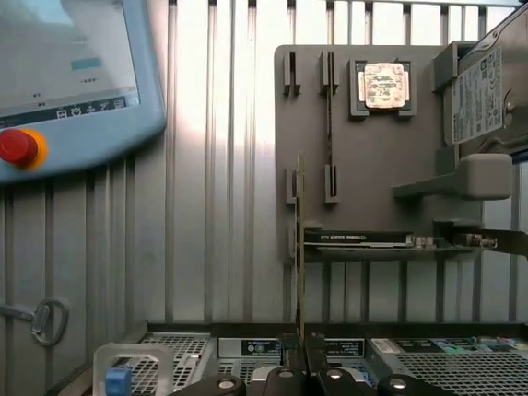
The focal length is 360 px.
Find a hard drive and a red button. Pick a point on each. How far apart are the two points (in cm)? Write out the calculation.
Hard drive: pixel (502, 106), depth ≈ 26.8 cm
Red button: pixel (16, 146), depth ≈ 29.9 cm
Difference in the image plane ≈ 38.6 cm
Depth difference = 29.9 − 26.8 = 3.1 cm
Total distance = √(difference in the image plane² + depth difference²) = √(38.6² + 3.1²) = 38.7 cm
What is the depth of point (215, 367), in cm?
32.3
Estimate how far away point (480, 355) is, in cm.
31.3
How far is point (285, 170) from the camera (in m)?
0.359
